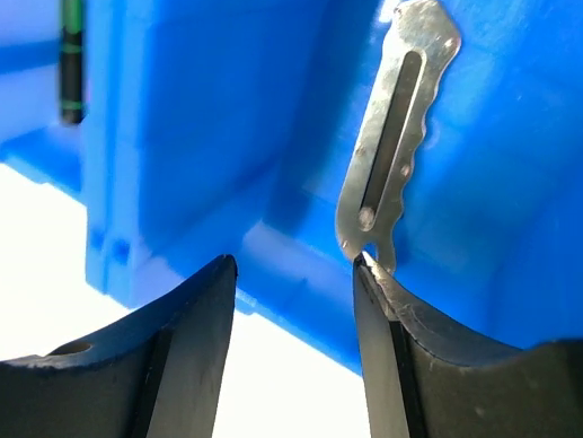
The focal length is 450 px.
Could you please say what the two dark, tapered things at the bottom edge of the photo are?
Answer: The gripper's fingers.
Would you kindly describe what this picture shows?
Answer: A gripper's two black fingers reach toward a flat silver metal tool with a long slot, lying in a blue plastic bin, with another blue compartment holding a green and black object to the left.
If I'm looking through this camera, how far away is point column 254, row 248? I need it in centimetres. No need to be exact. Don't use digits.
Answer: twenty-five centimetres
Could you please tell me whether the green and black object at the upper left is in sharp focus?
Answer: No, it is blurry.
